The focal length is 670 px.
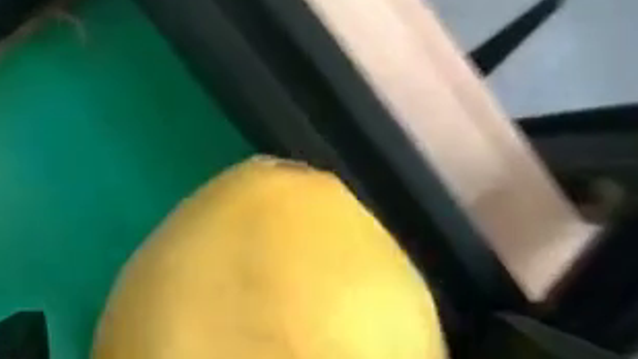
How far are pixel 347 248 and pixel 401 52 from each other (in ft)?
0.150

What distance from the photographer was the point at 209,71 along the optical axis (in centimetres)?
11.8

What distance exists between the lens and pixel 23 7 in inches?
4.42

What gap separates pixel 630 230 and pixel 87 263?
9.8cm

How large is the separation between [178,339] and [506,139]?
0.073m

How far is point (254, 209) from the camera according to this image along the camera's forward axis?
3.67 inches

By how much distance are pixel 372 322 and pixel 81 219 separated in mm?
63

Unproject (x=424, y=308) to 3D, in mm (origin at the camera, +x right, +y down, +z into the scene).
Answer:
(15, 18, 98)

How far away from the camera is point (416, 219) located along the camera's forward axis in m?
0.116

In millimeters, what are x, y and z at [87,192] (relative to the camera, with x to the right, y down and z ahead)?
(-44, 2, 123)

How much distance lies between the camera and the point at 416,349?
0.092 meters

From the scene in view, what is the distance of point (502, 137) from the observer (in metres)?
0.129

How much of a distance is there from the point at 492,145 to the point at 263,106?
0.143 ft

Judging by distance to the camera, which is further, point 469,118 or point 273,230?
point 469,118

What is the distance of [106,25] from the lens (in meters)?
0.124

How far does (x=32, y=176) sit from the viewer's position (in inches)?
4.74

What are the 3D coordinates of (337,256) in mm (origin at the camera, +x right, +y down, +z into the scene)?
(2, 11, 92)

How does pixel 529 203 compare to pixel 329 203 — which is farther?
pixel 529 203

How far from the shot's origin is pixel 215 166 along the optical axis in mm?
127

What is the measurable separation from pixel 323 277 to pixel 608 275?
6.0cm
